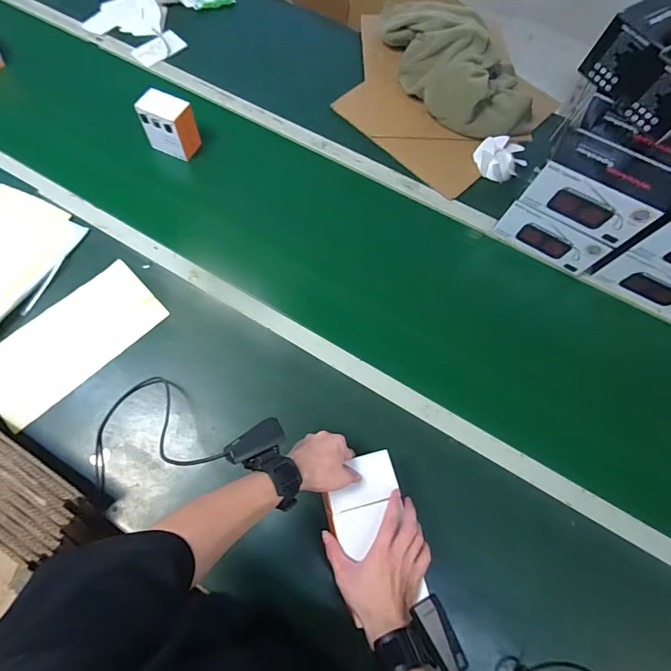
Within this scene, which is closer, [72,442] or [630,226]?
[72,442]

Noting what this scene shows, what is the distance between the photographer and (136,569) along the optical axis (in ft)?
0.986

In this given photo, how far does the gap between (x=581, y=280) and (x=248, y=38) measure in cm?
101.0

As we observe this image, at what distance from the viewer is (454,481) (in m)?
0.669

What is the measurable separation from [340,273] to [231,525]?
0.569 meters

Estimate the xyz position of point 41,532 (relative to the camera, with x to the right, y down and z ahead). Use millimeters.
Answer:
(-394, 261, 507)

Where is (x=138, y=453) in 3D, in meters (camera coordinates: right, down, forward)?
(-0.328, 0.193, 0.631)

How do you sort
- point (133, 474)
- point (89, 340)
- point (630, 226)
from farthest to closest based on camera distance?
point (89, 340) → point (630, 226) → point (133, 474)

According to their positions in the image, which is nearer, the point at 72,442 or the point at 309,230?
the point at 72,442

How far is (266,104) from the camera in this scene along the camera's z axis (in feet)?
3.013

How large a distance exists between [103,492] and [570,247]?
0.934m

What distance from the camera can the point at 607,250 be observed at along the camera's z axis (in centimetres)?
75.4

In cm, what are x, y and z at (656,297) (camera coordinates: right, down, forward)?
(61.8, -7.7, 79.7)

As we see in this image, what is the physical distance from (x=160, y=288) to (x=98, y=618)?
579 millimetres

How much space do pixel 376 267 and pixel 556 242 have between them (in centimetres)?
35.1

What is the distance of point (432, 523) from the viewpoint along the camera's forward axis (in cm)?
65.1

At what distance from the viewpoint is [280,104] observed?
0.924 m

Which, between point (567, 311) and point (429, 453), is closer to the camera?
point (429, 453)

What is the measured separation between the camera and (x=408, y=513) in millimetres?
538

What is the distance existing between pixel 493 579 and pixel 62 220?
1009 mm

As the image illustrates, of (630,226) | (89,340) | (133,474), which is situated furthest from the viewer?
(89,340)

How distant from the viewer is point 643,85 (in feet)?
2.167

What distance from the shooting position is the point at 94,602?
265mm
